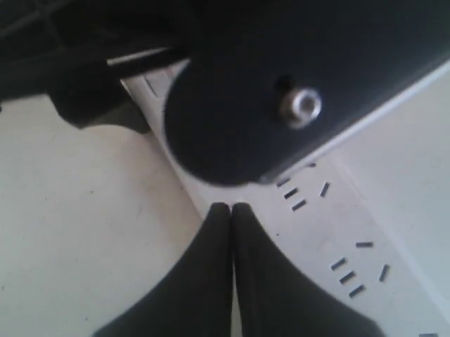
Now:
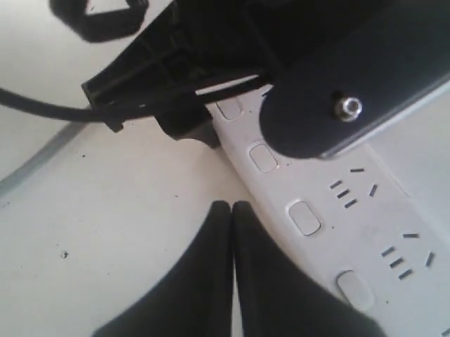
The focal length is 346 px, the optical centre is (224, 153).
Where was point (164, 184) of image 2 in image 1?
[79, 177]
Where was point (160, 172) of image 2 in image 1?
[75, 161]
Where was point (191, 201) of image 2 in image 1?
[112, 197]
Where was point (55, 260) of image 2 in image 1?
out of view
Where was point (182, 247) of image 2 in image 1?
[99, 254]
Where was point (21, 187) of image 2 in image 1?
out of view
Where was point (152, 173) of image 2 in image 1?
[65, 163]
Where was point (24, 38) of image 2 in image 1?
out of view
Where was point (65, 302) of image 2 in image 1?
out of view
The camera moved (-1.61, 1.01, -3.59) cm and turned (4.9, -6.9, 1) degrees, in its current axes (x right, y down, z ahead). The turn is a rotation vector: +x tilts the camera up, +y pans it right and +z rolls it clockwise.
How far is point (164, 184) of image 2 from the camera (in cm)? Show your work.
In image 1: (79, 177)
Lens distortion: small
Without the rotation = (79, 177) rotated by (-4.9, 6.9, -1) degrees = (125, 207)
Parallax in x = 125 - 164 = -39 px
Pixels from centre = 125 - 224 = -99 px
Depth = (focal length * move right - pixels from centre * move ahead) / parallax = (346 * (-1.61) - (-99) * (-3.59)) / (-39) = (-557.06 - 355.41) / (-39) = -912.47 / (-39) = 23.4 cm
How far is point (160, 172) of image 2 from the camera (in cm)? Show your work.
In image 1: (75, 161)
Lens distortion: small
Without the rotation = (75, 161) rotated by (-4.9, 6.9, -1) degrees = (122, 192)
Parallax in x = 122 - 160 = -38 px
Pixels from centre = 122 - 224 = -102 px
Depth = (focal length * move right - pixels from centre * move ahead) / parallax = (346 * (-1.61) - (-102) * (-3.59)) / (-38) = (-557.06 - 366.18) / (-38) = -923.24 / (-38) = 24.3 cm
